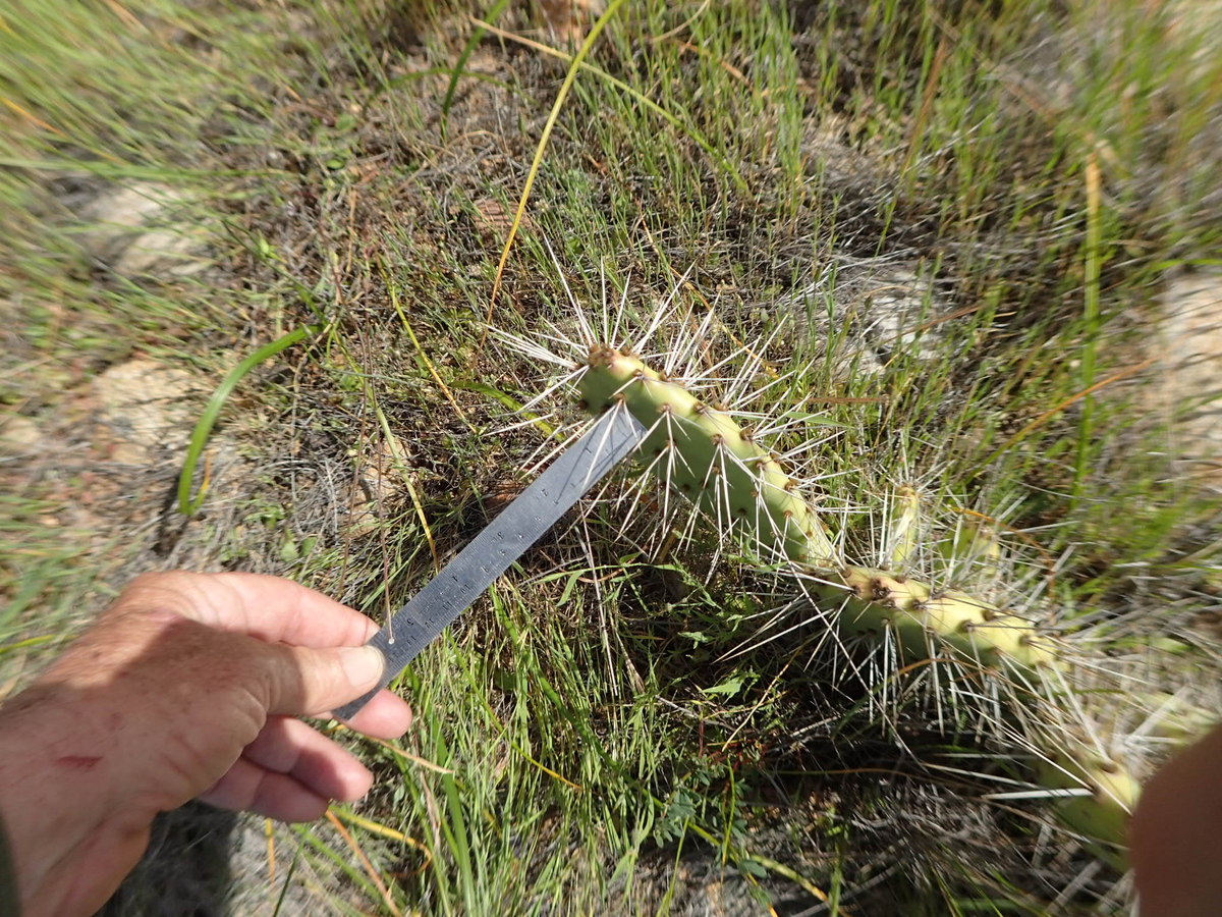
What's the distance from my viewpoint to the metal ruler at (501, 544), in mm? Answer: about 307 millimeters
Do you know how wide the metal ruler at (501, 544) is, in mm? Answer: about 16 millimeters
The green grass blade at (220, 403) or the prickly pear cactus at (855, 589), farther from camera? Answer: the green grass blade
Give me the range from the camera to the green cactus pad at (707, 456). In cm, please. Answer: about 27.6 centimeters
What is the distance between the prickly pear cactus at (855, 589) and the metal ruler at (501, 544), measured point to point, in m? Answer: about 0.130 meters
